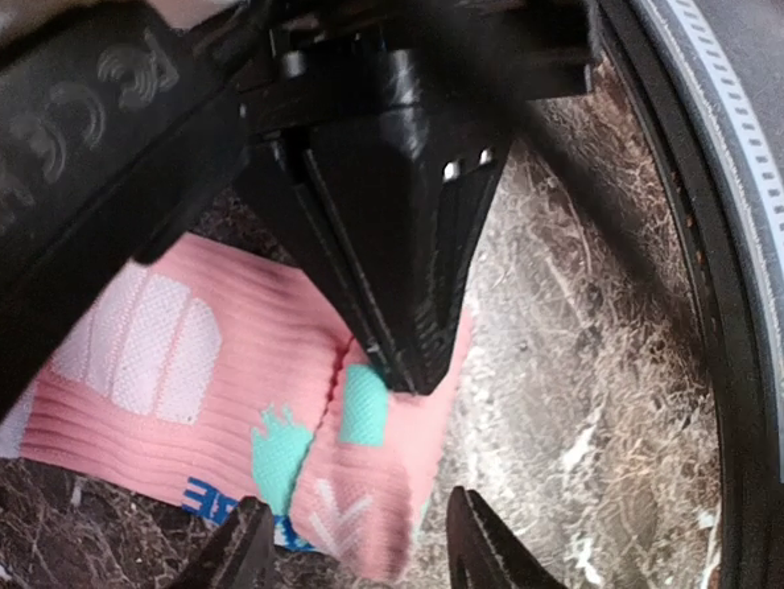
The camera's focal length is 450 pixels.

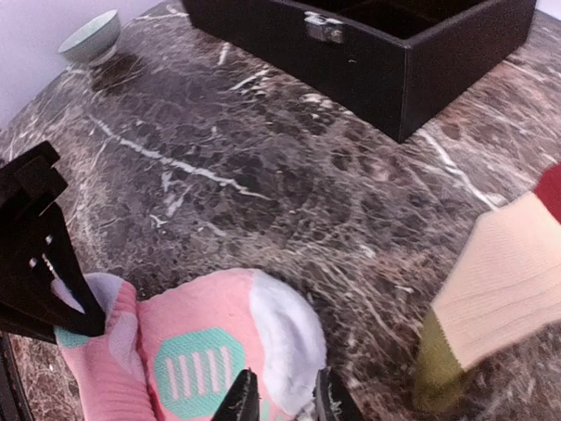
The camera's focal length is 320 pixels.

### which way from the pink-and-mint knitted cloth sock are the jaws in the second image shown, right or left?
right

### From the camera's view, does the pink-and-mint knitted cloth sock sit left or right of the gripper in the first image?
left

